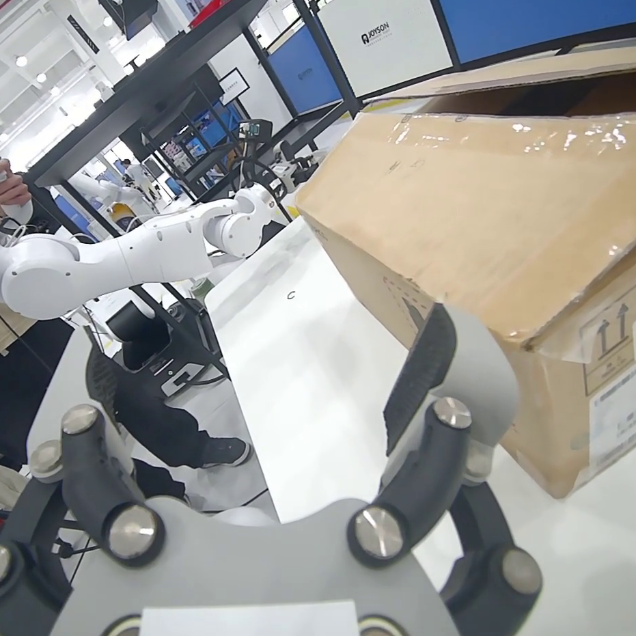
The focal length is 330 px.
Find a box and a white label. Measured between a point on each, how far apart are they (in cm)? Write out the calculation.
Box: at (546, 196), depth ≈ 14.2 cm
White label: at (295, 627), depth ≈ 4.7 cm
Offset across the image ≈ 15.3 cm
Depth offset = 14.2 - 4.7 = 9.5 cm
Total distance = √(offset across the image² + depth offset²) = √(15.3² + 9.5²) = 18.0 cm
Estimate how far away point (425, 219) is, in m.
0.194
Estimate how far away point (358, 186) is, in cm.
27.5
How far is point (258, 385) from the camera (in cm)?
43.5
